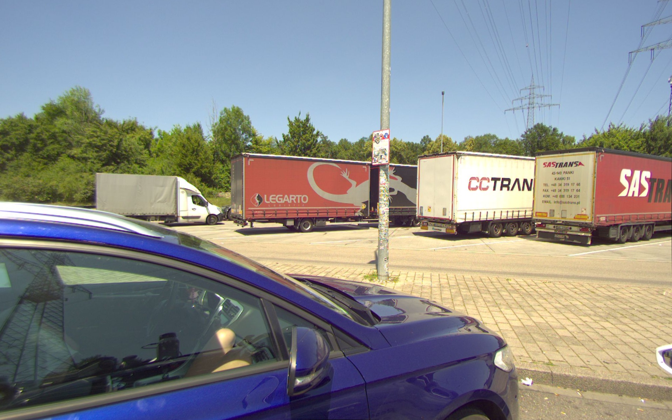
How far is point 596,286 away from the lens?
614cm

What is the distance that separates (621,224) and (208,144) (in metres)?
41.9

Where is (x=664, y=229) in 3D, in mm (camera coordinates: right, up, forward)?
(20112, -981, 21257)

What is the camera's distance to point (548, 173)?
15.7 meters

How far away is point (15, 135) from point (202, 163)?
20.7 m

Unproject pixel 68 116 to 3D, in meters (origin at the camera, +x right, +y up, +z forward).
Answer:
(-31.45, 10.79, 40.11)

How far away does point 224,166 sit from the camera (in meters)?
40.7

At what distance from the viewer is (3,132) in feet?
122

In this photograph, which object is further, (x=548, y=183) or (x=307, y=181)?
(x=307, y=181)

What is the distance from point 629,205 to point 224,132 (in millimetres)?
37233

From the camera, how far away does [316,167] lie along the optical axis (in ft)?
63.4

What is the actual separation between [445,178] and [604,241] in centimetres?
757

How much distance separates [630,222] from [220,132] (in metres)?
38.1

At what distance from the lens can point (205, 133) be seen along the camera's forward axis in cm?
4530

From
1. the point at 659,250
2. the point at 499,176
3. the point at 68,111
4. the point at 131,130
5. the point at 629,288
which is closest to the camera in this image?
the point at 629,288

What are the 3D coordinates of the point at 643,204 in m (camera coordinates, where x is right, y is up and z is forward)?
(14.86, 0.39, 16.80)

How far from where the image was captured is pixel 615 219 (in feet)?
50.7

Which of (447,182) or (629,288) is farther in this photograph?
(447,182)

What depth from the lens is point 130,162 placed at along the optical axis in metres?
37.5

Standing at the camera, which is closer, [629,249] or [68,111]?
[629,249]

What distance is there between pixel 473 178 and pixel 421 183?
8.08 ft

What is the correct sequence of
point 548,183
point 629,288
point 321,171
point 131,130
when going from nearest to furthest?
point 629,288 < point 548,183 < point 321,171 < point 131,130

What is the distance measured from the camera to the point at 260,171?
58.2 feet
